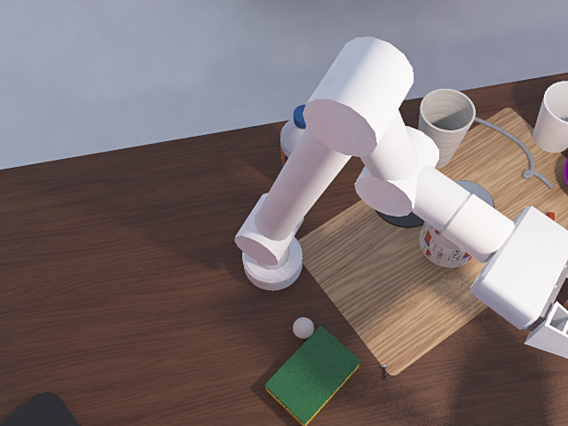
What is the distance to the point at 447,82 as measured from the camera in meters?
2.06

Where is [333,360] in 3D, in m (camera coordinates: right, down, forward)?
(0.062, 0.186, 0.789)

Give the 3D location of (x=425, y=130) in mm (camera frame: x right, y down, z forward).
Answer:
(197, -115, 872)

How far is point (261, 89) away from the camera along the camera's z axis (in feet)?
6.79

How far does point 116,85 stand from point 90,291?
136.6cm

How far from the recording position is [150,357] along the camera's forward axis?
82.2 cm

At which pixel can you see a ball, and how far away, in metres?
[303, 327], 0.807 metres

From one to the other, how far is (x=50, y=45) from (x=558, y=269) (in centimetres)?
203.0

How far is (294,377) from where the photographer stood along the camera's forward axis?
0.78 metres

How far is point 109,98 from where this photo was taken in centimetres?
206.8

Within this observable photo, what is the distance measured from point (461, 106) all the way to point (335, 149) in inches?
18.02

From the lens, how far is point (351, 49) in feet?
1.56

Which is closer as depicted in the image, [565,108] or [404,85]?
[404,85]

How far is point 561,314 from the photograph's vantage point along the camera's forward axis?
0.55 metres

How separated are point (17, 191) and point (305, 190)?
0.55 metres

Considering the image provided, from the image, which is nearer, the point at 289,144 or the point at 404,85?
the point at 404,85

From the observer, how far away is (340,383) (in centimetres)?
77.6

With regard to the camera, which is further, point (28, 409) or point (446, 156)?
point (446, 156)
